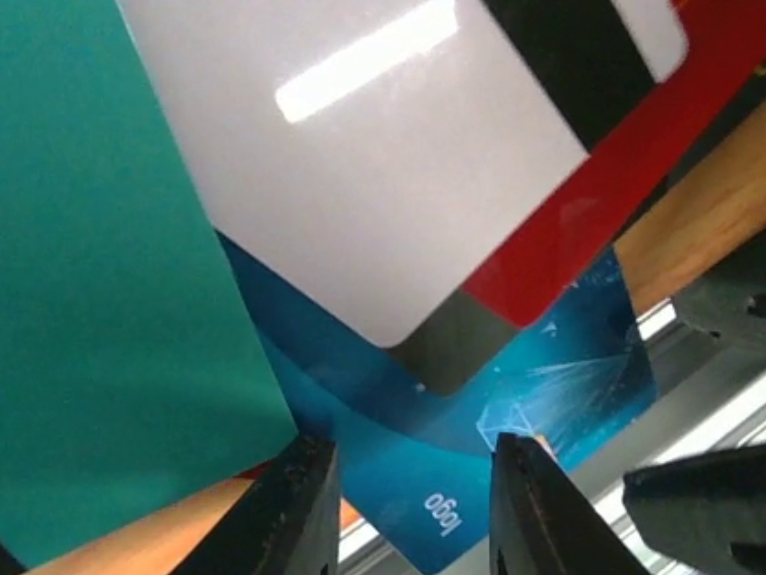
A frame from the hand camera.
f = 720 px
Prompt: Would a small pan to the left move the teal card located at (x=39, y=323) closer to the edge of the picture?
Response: no

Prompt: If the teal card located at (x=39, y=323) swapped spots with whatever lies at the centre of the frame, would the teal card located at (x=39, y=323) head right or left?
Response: right

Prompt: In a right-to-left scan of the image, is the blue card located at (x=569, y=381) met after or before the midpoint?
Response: before

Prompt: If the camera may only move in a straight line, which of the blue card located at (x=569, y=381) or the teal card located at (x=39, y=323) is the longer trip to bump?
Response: the blue card

